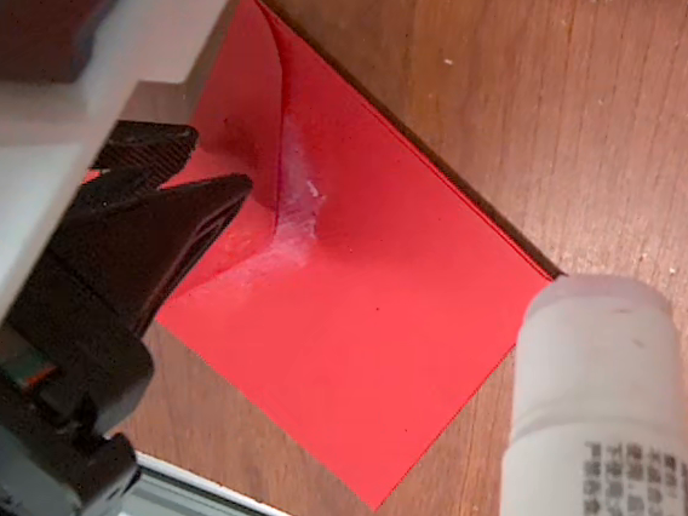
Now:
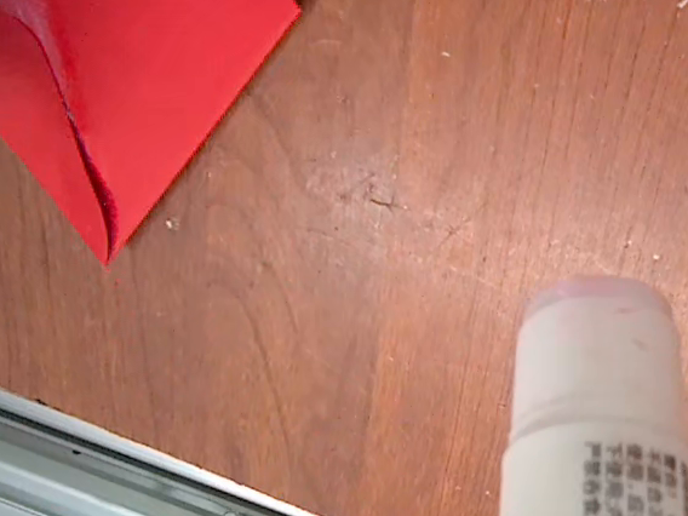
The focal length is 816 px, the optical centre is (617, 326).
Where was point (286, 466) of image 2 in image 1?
[304, 485]
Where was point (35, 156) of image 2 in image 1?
hidden
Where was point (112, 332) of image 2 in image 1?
hidden
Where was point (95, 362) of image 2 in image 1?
hidden
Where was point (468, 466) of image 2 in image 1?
[484, 487]
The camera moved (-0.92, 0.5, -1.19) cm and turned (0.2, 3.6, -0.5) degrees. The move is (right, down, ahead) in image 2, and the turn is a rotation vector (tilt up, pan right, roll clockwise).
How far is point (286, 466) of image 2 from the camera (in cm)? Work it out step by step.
Match in image 1: (304, 485)
Lens distortion: small, but non-square pixels can throw off triangulation
Estimated depth ~ 27.5 cm
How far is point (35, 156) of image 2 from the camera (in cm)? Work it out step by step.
Match in image 1: hidden, so can't triangulate
Estimated depth ~ 24.9 cm
